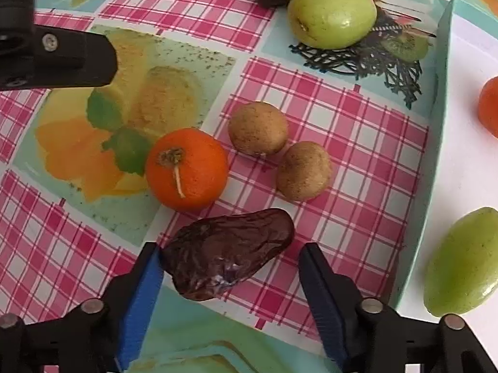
If this image were shown on a transparent display and viewed from its back, is the dark date at (224, 256) to the left or right of the green fruit at (332, 15)?
(A) left (B) right
B
Should a planner that only sees the left half of the picture be able to grasp the white tray at (438, 111)?
(A) no (B) yes
A
Which side of the green fruit at (332, 15), left or right from the camera's view, is farther from the orange mandarin at (188, 170) for a hand to reach in?
(A) left (B) right
B
